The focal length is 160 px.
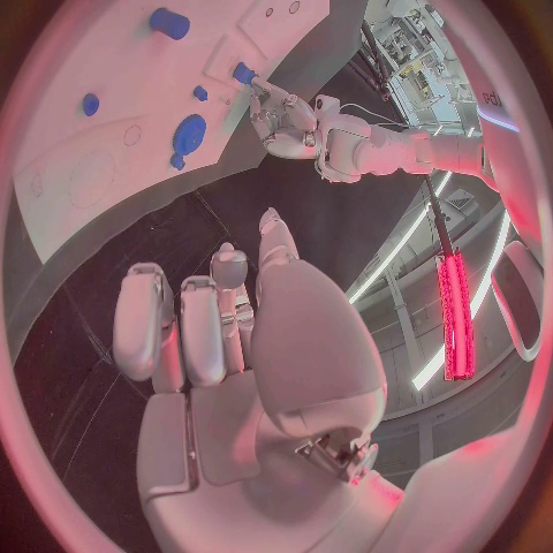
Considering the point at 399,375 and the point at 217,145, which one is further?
the point at 399,375

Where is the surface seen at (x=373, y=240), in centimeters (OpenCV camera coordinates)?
(88.3, -25.1, 116.1)

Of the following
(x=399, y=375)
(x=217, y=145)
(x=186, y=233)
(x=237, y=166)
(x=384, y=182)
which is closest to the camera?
(x=217, y=145)

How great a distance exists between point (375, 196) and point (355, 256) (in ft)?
1.430

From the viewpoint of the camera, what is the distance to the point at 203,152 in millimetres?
273

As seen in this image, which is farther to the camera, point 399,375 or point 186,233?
point 399,375

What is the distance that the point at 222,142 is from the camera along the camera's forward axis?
0.306 meters

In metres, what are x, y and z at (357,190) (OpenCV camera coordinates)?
(0.650, -0.520, 1.002)

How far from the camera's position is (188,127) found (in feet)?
0.556

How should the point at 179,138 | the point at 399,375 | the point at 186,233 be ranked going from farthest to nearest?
the point at 399,375, the point at 186,233, the point at 179,138

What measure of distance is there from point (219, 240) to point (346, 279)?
3.403ft

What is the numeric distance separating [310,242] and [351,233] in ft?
1.197

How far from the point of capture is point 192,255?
2.425 feet

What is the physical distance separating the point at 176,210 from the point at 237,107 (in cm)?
57.1

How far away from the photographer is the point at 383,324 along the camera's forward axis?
7.699ft

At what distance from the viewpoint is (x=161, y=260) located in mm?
624

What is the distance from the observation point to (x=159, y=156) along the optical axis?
173mm

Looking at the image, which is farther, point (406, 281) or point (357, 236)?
point (406, 281)

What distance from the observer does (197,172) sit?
1.044 ft

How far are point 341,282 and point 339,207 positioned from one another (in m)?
0.498

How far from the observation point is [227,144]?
33.2 cm

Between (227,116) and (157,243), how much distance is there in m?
0.584

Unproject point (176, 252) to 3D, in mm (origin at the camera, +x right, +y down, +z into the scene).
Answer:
(-465, -93, 677)
